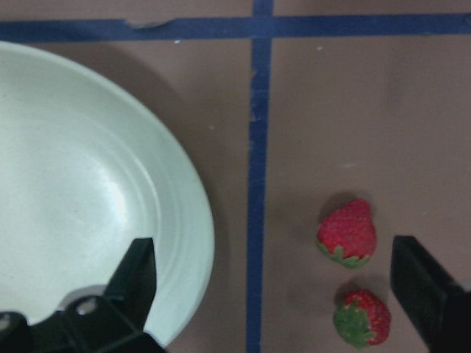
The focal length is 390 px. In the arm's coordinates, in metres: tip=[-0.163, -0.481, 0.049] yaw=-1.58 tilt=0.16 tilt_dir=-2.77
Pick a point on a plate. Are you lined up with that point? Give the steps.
Plate: pixel (77, 172)
Spot straight below the gripper: (260, 181)
Error right in the picture ~ -0.094 m
Error up in the picture ~ 0.012 m
Picture right, in the arm's axes = (cos(yaw), sin(yaw)) = (cos(-1.58), sin(-1.58)) = (-0.009, -1.000)
Picture up, in the arm's axes = (-sin(yaw), cos(yaw)) = (1.000, -0.009)
Move = error right * picture right + error up * picture up = -0.094 * (-0.009, -1.000) + 0.012 * (1.000, -0.009) = (0.013, 0.094) m
New position = tip + move = (-0.163, -0.481) + (0.013, 0.094) = (-0.150, -0.387) m
Distance to move = sqrt(0.013**2 + 0.094**2) = 0.095 m
Lined up (within 0.02 m)? 0.095 >= 0.02, so no
